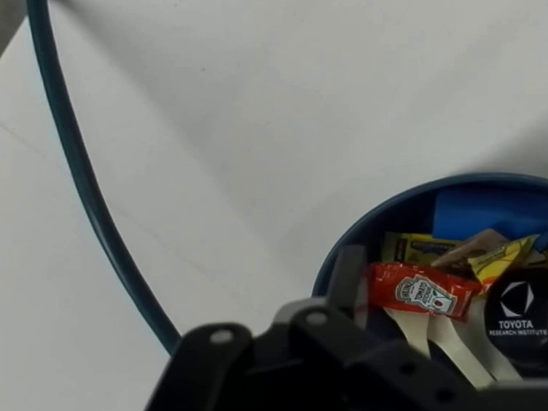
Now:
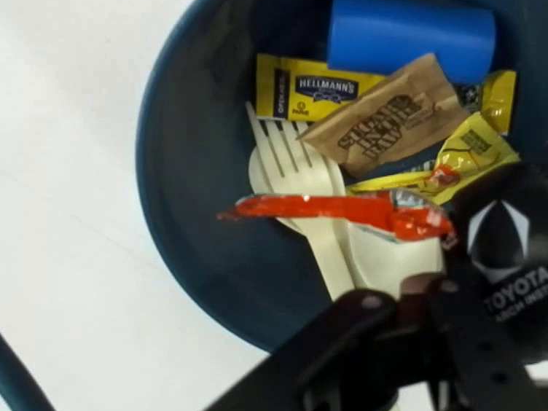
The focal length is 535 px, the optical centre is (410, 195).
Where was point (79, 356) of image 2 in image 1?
hidden
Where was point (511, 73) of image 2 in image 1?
out of view
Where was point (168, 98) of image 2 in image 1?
[330, 274]
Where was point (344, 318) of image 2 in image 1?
on the gripper
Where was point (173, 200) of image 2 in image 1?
hidden
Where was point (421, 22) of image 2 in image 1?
[497, 210]
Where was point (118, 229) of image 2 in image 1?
hidden
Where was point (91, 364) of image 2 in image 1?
hidden
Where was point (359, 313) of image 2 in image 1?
on the gripper
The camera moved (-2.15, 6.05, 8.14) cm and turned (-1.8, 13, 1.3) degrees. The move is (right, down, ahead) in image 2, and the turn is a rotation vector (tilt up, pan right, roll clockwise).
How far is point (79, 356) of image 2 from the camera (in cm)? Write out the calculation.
In image 1: hidden, so can't triangulate
Estimated depth ~ 27.7 cm
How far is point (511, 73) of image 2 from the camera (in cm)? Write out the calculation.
In image 1: out of view, so can't triangulate
Estimated depth ~ 21.7 cm
